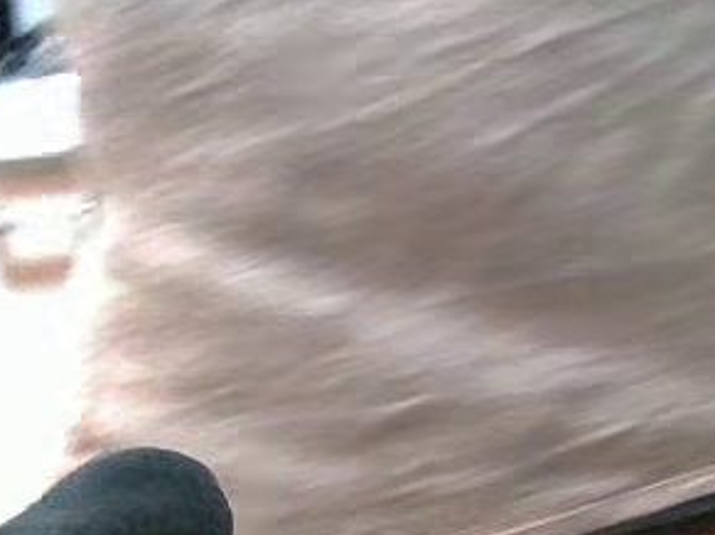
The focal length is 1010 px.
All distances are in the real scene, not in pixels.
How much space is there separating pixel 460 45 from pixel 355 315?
0.105 metres

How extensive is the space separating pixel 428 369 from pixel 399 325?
0.023 metres

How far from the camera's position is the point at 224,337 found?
380 millimetres

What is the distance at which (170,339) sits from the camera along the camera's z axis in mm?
382

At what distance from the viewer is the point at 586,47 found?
14.34 inches

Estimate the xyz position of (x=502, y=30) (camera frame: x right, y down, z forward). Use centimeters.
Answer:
(5.1, -8.2, 35.8)

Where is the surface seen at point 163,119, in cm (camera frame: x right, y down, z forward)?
(-6.5, -4.9, 35.5)

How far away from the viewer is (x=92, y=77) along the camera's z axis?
353 mm

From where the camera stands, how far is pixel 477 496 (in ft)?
1.350

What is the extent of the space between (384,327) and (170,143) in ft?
0.337

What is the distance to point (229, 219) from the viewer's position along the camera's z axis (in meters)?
0.366

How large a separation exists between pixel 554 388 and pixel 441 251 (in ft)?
0.257

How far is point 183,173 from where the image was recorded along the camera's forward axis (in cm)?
36.1

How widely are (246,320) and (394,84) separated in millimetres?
101

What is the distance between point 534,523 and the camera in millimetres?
418

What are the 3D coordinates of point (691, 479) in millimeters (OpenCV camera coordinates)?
(148, 94, 425)

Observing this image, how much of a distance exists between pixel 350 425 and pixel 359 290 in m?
0.056

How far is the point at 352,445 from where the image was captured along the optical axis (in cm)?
39.7
